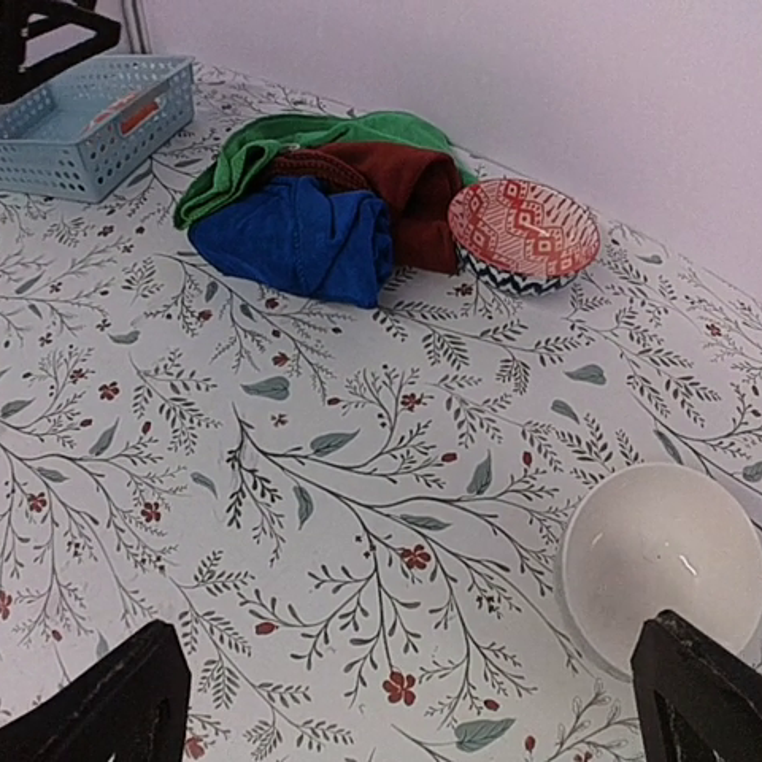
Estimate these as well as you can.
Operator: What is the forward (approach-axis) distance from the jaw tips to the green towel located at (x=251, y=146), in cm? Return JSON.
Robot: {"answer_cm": 35}
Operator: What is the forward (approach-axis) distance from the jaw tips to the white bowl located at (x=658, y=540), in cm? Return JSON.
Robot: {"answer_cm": 15}
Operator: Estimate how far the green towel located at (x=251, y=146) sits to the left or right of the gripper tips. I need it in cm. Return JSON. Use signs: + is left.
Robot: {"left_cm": 11}
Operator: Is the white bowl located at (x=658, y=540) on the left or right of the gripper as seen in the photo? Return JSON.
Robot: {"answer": "right"}
